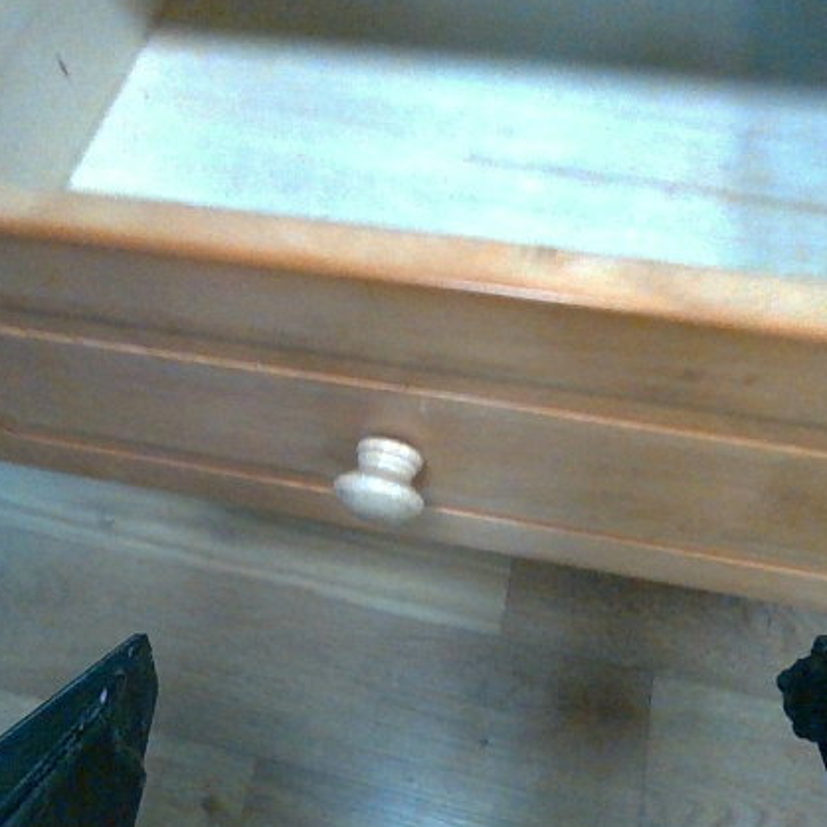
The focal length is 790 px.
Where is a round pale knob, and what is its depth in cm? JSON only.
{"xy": [380, 491], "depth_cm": 21.3}
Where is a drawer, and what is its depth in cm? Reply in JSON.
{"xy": [758, 501], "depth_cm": 20.3}
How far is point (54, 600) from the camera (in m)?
0.570
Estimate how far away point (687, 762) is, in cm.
49.0
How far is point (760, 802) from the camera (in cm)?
47.8
